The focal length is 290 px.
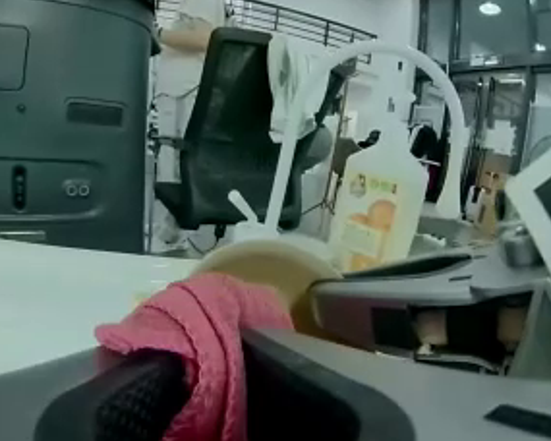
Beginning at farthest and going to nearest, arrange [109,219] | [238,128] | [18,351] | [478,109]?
[478,109]
[238,128]
[109,219]
[18,351]

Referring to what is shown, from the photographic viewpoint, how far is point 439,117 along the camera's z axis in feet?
17.712

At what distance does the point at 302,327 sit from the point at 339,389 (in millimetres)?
121

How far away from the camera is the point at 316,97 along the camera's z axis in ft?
2.554

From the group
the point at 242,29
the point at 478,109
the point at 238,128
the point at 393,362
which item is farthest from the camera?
the point at 478,109

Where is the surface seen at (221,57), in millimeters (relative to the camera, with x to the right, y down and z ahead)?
(-138, -455, 727)

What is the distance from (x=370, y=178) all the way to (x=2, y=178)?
64.4 cm

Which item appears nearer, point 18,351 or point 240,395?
point 240,395

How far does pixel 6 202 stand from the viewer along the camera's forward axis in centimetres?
42.7

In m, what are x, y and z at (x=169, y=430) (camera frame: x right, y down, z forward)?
(-0.032, 0.071, 0.084)

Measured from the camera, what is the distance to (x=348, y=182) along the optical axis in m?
0.398

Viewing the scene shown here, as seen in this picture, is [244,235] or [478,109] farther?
[478,109]

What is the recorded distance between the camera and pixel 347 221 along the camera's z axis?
403 mm

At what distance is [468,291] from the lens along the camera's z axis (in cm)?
11.4

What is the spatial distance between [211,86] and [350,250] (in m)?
0.637

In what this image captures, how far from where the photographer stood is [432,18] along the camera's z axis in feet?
16.990

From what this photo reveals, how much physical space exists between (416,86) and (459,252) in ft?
23.177

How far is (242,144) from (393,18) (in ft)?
22.232

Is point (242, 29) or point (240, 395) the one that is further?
point (242, 29)

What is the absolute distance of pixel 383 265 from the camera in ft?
0.648

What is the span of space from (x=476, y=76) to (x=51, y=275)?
651.8cm

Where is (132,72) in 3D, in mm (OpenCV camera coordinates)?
(-304, -323, 534)

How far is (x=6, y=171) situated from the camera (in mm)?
410
